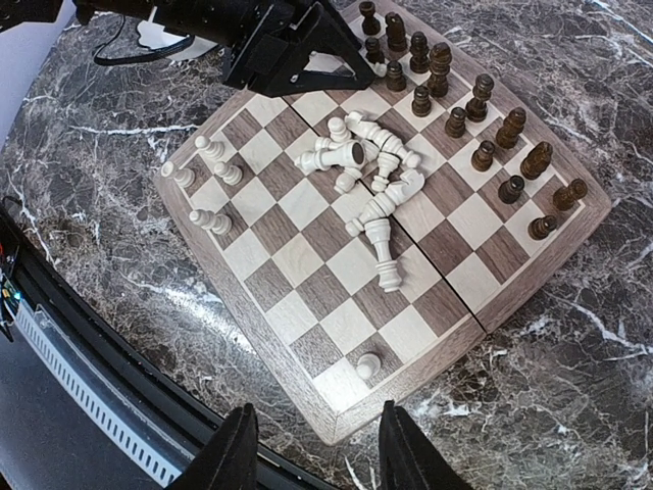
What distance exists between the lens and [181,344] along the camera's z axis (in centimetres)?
30.5

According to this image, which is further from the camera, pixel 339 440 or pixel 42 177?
pixel 42 177

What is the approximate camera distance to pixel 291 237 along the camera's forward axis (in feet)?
0.860

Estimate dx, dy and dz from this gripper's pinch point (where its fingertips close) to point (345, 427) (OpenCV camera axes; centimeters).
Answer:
(2.0, 8.1, 13.9)

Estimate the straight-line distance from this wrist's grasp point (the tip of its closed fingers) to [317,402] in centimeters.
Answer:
16.0

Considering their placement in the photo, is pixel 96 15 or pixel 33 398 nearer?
pixel 33 398

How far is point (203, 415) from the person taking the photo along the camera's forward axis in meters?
0.293

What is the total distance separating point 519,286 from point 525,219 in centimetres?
4.7

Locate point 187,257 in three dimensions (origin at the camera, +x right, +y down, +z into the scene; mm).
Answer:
(-122, 11, 315)

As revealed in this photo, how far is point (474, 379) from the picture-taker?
235mm

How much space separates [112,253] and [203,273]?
130mm

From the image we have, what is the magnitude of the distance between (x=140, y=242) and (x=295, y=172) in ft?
0.616

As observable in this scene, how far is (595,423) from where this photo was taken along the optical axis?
199 mm

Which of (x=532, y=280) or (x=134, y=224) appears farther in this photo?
(x=134, y=224)

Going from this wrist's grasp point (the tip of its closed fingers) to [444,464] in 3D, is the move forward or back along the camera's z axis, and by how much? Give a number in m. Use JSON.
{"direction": "back", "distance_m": 0.030}

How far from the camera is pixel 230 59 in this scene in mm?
190

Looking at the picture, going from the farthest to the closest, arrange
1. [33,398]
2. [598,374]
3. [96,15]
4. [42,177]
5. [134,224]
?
1. [96,15]
2. [42,177]
3. [33,398]
4. [134,224]
5. [598,374]

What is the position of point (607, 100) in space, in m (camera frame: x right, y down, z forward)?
(0.269, -0.135, 0.226)

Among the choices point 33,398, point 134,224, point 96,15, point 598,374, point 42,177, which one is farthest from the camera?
point 96,15

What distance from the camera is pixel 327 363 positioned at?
0.243 metres

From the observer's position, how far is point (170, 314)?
31.2 centimetres

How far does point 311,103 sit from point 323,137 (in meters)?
0.042

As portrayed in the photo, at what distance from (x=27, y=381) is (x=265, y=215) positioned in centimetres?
46.3

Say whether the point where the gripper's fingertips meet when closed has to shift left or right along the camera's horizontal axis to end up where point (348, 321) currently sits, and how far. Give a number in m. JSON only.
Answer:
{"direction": "right", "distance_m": 0.022}

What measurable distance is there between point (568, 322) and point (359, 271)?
0.173 m

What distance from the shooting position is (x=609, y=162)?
0.223 m

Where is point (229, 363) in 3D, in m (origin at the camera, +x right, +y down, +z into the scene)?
(-0.077, 0.103, 0.290)
